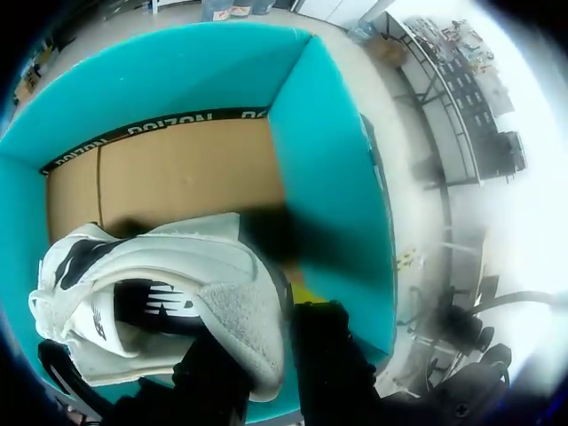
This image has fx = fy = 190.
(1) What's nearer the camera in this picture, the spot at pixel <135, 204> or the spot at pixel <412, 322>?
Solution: the spot at pixel <135, 204>
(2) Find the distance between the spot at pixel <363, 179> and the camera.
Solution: 11 cm
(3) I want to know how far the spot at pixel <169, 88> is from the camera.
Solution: 13 cm
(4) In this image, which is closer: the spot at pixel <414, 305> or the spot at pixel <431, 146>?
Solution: the spot at pixel <414, 305>
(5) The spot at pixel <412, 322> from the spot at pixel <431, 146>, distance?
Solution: 225 cm
